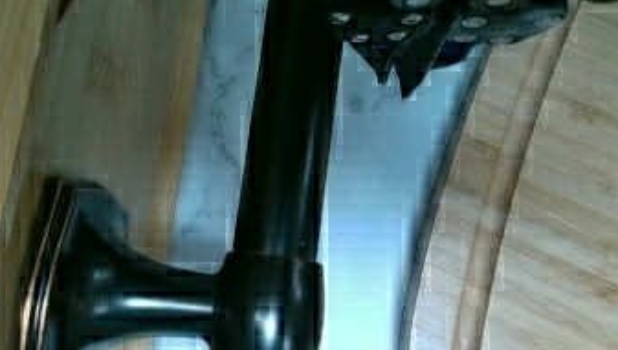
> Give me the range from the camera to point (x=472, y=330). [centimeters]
21.0 centimeters.
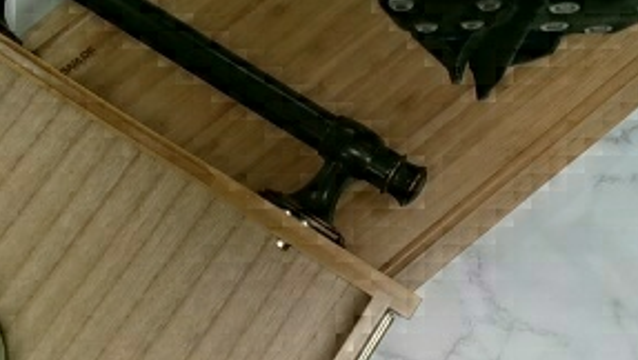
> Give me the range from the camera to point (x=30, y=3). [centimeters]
47.9 centimeters.
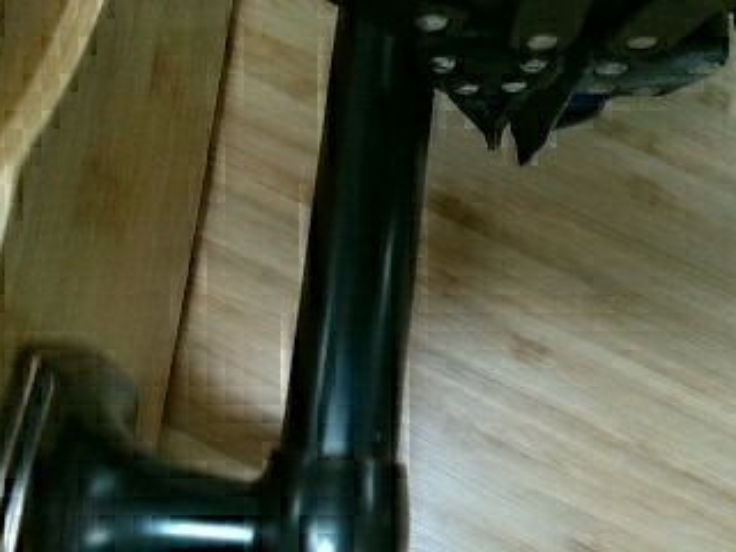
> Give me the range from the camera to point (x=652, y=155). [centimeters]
21.4 centimeters.
